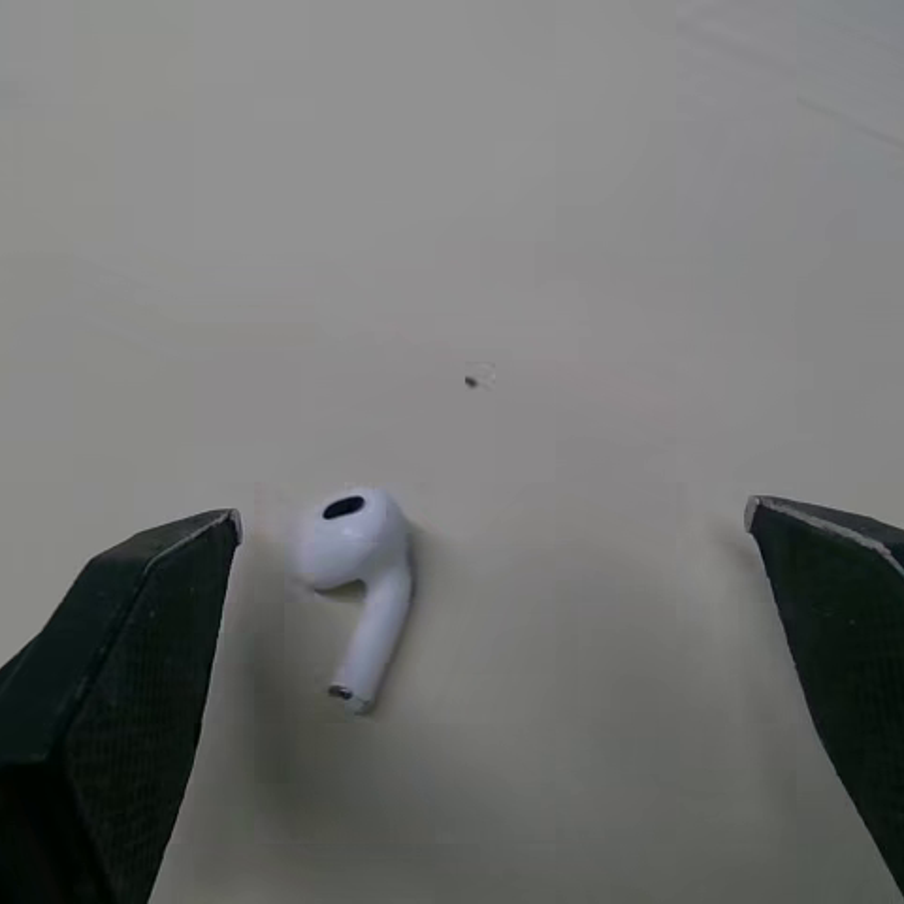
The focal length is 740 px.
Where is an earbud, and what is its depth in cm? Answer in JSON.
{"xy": [353, 537], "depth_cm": 11.2}
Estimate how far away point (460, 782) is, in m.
0.101
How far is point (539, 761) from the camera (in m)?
0.102
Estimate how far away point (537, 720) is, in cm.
10.5
